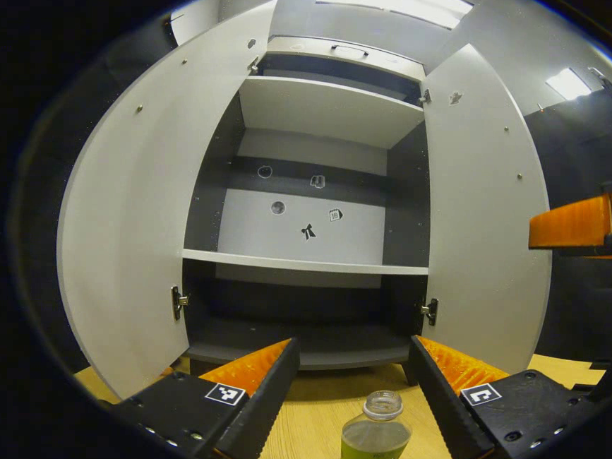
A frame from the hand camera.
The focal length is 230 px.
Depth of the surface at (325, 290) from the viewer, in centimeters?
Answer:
59.8 cm.
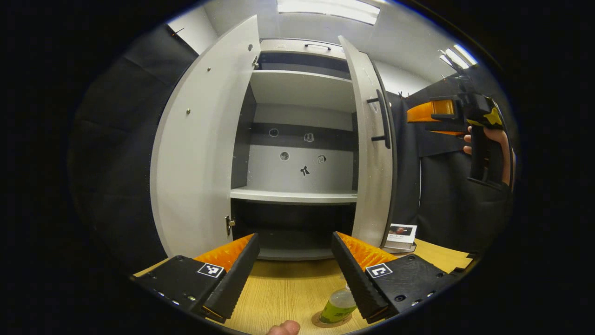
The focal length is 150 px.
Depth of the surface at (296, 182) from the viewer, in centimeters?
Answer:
64.3 cm.
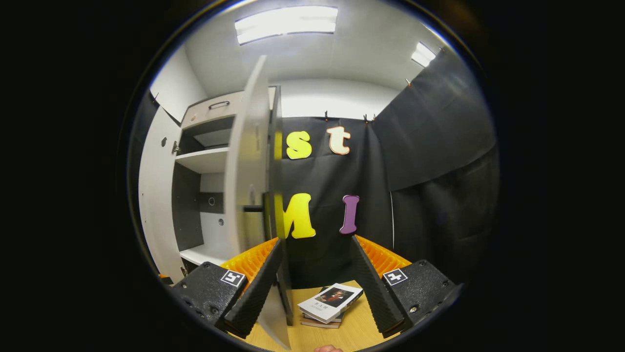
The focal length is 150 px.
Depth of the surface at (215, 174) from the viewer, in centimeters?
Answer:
67.0 cm.
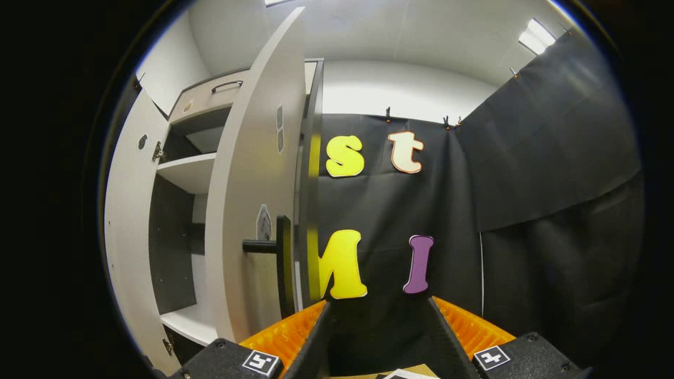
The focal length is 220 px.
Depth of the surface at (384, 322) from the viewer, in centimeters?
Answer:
67.3 cm.
